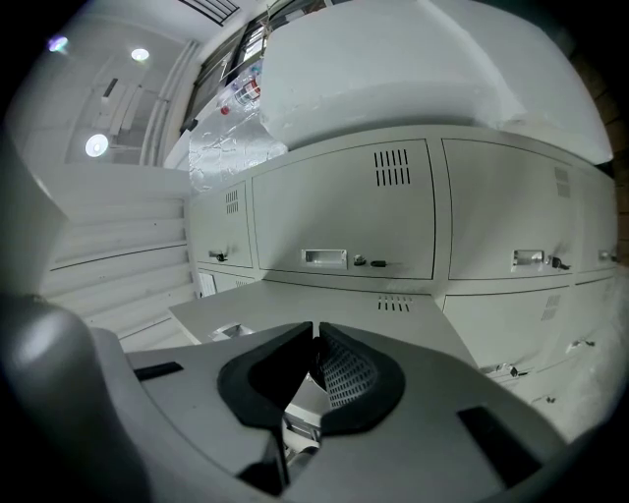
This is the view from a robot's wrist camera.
Which object lies further away from the lens, the point at <353, 202> or the point at <205, 138>? Answer: the point at <205, 138>
Say the depth of the point at <404, 266>. Answer in centimeters. No need to be exact. Answer: roughly 25 centimeters
Is distance camera to the point at <259, 164> smaller than 20 centimeters? Answer: no
What is the distance between the camera and the point at <283, 141>, in centimeters? No need to be exact. Answer: roughly 34 centimeters
Distance between the point at <404, 266> and the point at <353, 202> please
Answer in centimeters. No need to be exact. Answer: roughly 15 centimeters
For the log: distance between the point at <259, 196> and the point at <205, 138>, in centimeters? No need to be exact. Answer: roughly 59 centimeters
Tell me the distance from the viewpoint to the point at <326, 212>. Answer in centimeters. No need to be exact. Answer: roughly 30 centimeters
I'd like to know the distance between the point at <326, 212> and the point at <283, 141>. Answer in centimeters. No need to be exact. Answer: roughly 24 centimeters
